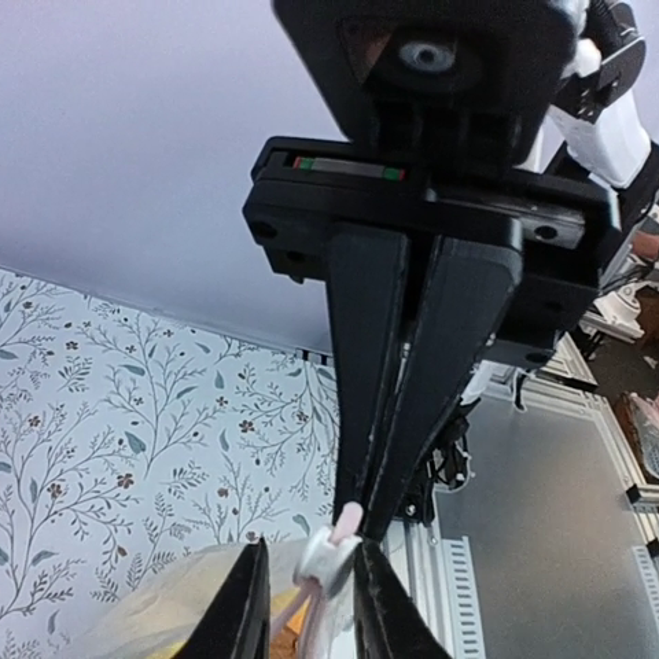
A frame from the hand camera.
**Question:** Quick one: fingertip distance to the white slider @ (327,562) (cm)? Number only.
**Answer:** 0.4

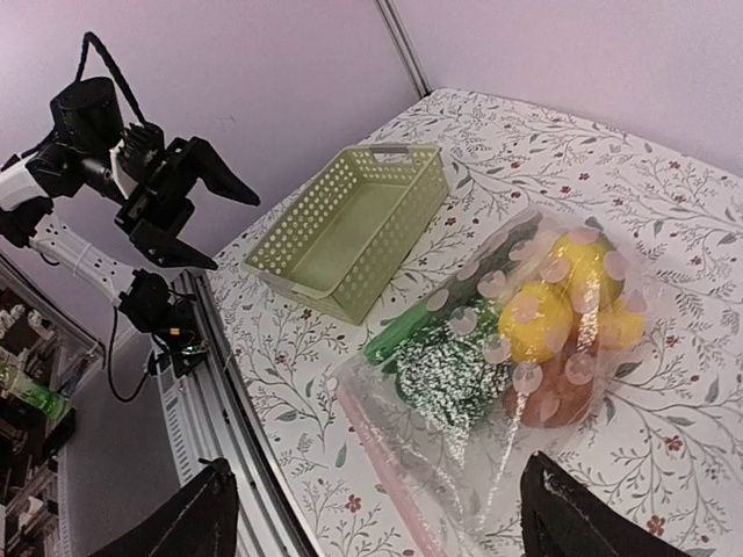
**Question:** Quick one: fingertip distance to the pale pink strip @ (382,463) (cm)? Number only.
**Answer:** 31.6

